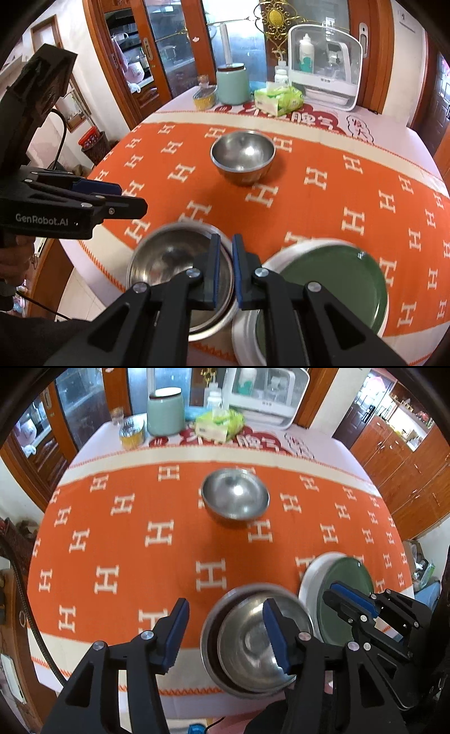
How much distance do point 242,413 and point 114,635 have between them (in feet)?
2.295

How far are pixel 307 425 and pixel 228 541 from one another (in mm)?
773

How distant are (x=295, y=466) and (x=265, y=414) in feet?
0.811

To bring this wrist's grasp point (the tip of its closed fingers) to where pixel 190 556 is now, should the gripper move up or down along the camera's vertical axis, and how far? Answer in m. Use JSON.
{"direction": "up", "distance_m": 0.040}

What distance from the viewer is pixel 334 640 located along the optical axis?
225 millimetres

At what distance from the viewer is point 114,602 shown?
0.759 ft

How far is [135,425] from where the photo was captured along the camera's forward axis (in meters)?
0.338

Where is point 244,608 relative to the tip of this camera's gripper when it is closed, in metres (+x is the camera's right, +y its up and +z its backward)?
(0.027, -0.028, -0.084)

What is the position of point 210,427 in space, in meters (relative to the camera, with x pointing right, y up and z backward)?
(-0.035, 0.356, -0.367)

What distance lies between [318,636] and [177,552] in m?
0.267

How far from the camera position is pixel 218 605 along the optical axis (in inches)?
8.19

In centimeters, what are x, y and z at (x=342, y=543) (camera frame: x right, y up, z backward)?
(28.1, 3.8, -33.9)

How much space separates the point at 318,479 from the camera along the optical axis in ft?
1.351

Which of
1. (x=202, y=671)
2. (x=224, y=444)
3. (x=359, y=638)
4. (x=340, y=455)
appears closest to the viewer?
(x=359, y=638)

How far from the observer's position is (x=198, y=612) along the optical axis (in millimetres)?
248

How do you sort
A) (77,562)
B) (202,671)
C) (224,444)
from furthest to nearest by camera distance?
(224,444), (77,562), (202,671)

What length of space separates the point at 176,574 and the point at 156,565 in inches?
1.48

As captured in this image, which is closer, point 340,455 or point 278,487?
point 278,487

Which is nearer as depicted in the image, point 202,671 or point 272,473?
point 202,671

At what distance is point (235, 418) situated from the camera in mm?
381

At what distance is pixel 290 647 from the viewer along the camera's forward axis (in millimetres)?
74

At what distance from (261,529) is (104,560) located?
292mm

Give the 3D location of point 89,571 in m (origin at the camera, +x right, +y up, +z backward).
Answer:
(-0.239, -0.021, -0.239)

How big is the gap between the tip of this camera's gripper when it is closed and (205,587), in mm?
135

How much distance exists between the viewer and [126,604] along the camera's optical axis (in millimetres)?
234

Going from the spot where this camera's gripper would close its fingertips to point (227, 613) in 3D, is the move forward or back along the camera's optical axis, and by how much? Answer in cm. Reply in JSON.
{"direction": "forward", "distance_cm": 7.8}

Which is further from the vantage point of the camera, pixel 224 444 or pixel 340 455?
pixel 340 455
